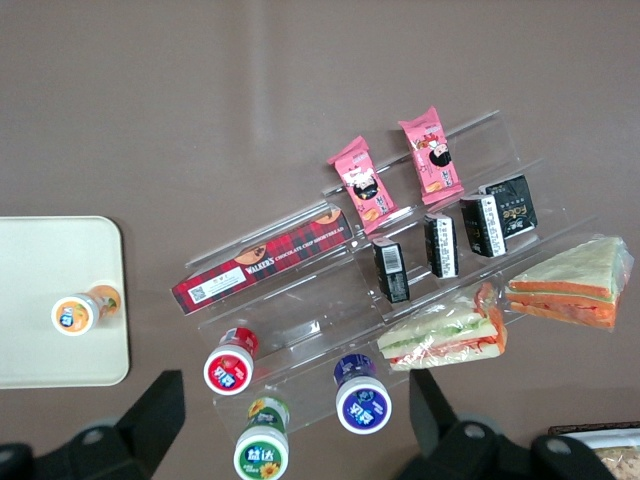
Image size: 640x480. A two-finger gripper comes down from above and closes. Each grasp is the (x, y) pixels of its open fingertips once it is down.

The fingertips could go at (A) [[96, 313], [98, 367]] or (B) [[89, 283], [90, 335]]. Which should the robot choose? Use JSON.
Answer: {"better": "B", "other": "finger_hits_object"}

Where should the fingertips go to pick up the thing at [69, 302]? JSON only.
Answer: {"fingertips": [[73, 286], [99, 332]]}

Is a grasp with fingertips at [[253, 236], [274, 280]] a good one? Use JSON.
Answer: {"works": true}

